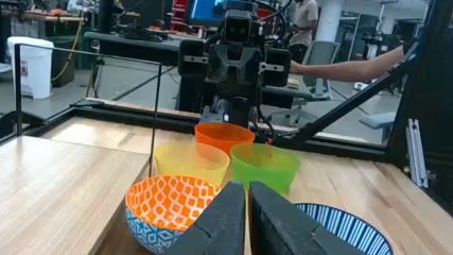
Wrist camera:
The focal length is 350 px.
Input: What's the straight-line gap from fingertip to the blue bowl at (341,222) in centimetres? Roughly is fine. Spell it out.
Output: Thirty-three centimetres.
